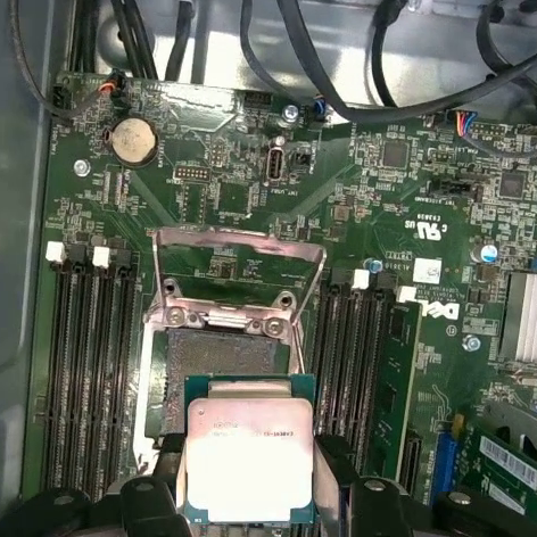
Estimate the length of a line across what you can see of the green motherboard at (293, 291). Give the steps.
Real size ≈ 22.9 cm
Opposite edges: (37, 287), (506, 295)
Apparent size = √((506 - 37)² + (295 - 287)²) = 469 px
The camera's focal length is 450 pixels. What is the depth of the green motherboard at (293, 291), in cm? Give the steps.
Distance from the camera = focal length × real size / apparent size = 450 × 22.9 / 469 = 22.0 cm
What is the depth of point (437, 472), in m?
0.223
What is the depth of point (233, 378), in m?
0.162
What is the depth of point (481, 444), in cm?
19.5
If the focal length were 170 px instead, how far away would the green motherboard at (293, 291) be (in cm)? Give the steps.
Distance from the camera = focal length × real size / apparent size = 170 × 22.9 / 469 = 8.3 cm
